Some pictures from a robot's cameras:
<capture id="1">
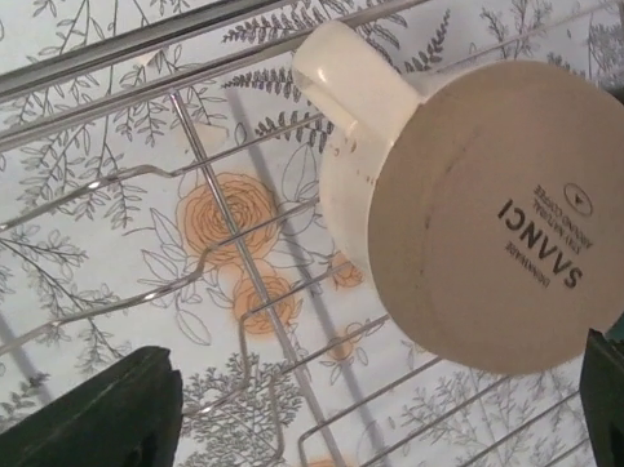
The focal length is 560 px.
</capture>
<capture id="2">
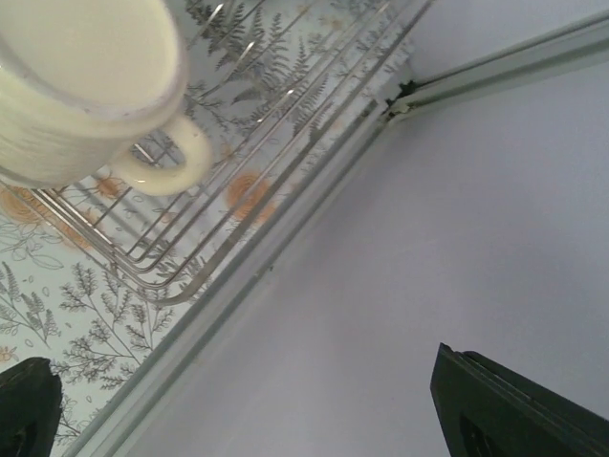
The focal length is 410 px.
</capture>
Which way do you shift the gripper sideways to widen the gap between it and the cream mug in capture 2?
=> Right.
